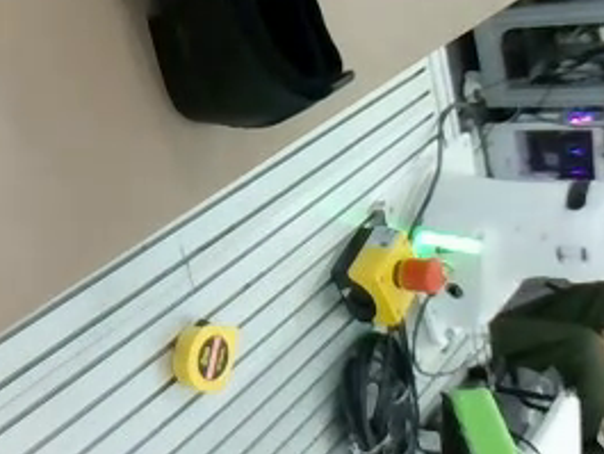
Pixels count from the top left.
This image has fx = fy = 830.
depth from camera for point (573, 208)
Tell me briefly.
Somewhere near 91.1 cm.
Compare the depth of point (14, 398) and point (600, 188). Which is farther? Tell me briefly.
point (600, 188)
Checking: how far is point (397, 122) from my camera right now? Tell me briefly.
Approximately 97.3 cm.
Next, the distance between point (573, 208) and point (14, 398). Tell me briefly.
Estimated: 63.7 cm.
Depth check: which is nearer the camera, point (402, 272) or point (518, 33)? Tell me briefly.
Point (402, 272), it seems.
What's the range from the camera to point (582, 7)? Tell me briefly.
Its depth is about 261.3 cm.
